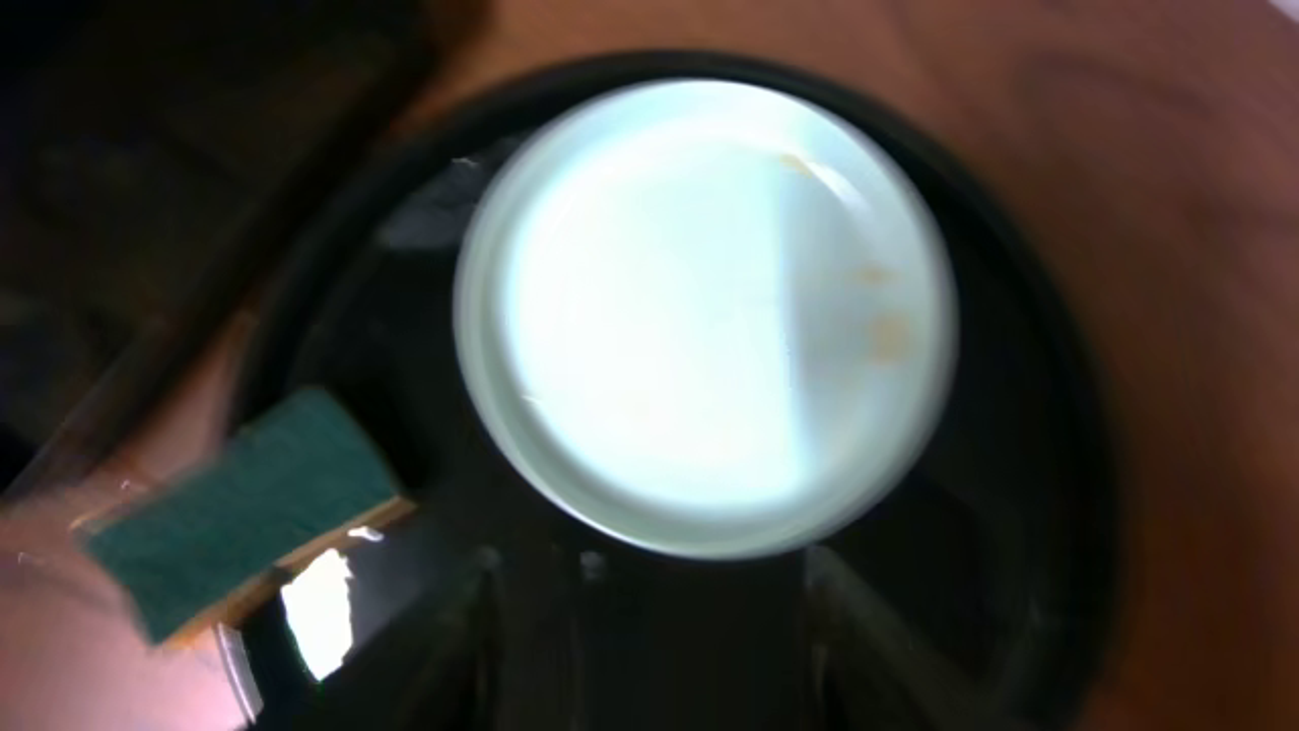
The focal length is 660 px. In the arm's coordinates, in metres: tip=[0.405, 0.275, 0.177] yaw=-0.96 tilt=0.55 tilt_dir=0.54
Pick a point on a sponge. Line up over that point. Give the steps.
Sponge: at (299, 486)
Spot straight below the gripper: (626, 502)
Gap right in the image ≈ -0.116 m
Gap up in the image ≈ 0.007 m
Image right, in the arm's axes = (cos(yaw), sin(yaw)) = (cos(-0.96), sin(-0.96)) = (0.574, -0.819)
Image up, in the arm's axes = (-sin(yaw), cos(yaw)) = (0.819, 0.574)
Move = gap right * image right + gap up * image up = -0.116 * (0.574, -0.819) + 0.007 * (0.819, 0.574) = (-0.061, 0.099) m
Target = tip + move = (0.405, 0.275) + (-0.061, 0.099) = (0.344, 0.374) m
Distance to move = sqrt((-0.061)^2 + 0.099^2) = 0.116 m
Already lined up (within 0.02 m)? 0.116 >= 0.02, so no
